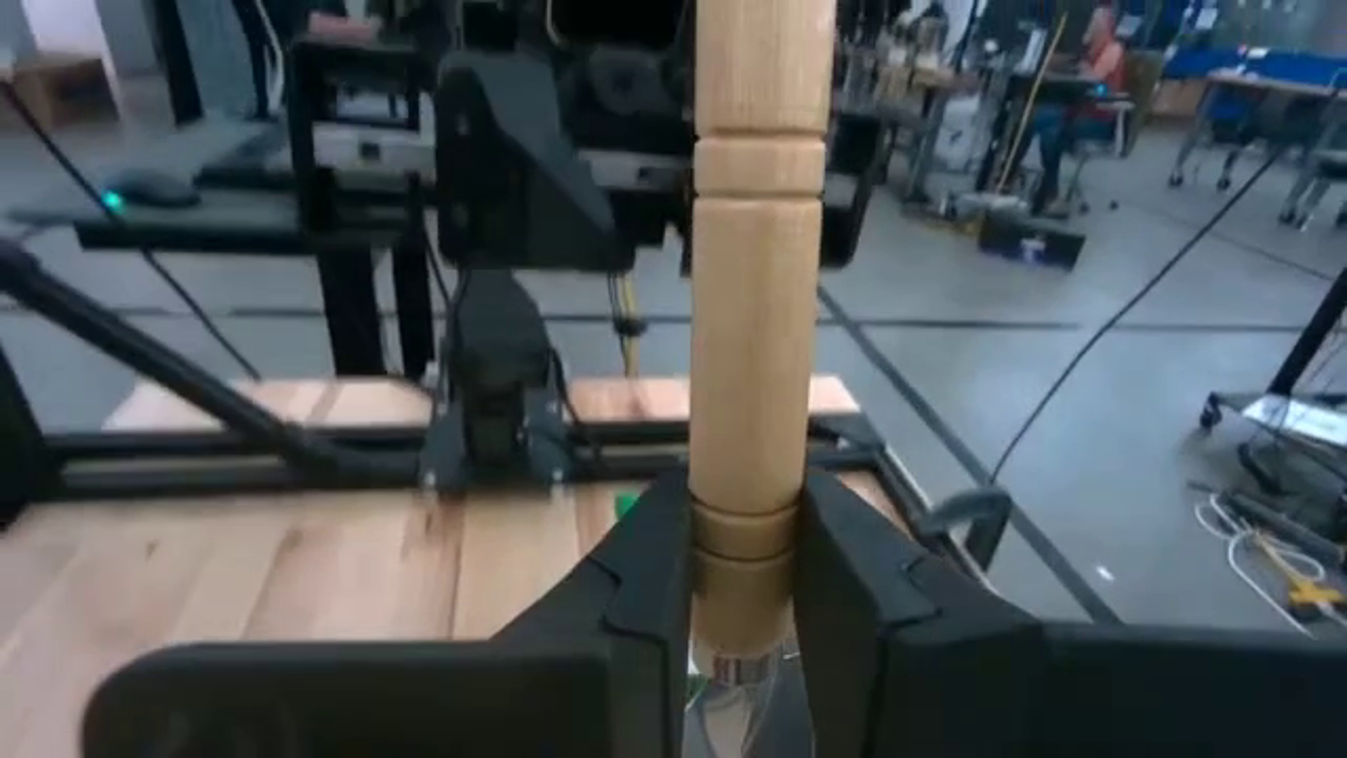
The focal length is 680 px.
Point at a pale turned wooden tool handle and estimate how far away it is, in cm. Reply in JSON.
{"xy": [765, 38], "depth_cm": 8.0}
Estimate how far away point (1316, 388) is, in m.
2.72
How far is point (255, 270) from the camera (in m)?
2.94
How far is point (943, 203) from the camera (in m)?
4.84
